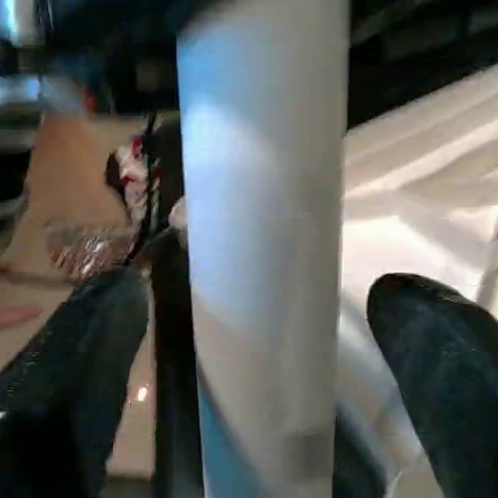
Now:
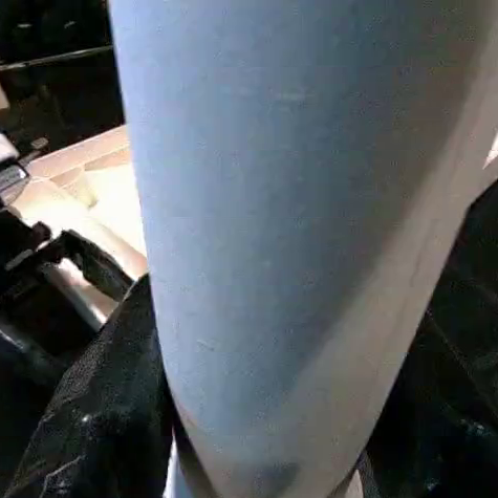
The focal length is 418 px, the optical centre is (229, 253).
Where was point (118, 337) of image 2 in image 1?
on the gripper
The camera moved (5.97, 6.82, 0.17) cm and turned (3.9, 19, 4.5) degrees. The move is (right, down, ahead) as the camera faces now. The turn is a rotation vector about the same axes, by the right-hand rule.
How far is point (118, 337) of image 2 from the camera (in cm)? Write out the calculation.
In image 1: it moves with the camera, so can't triangulate
Depth by eye ~ 7.6 cm
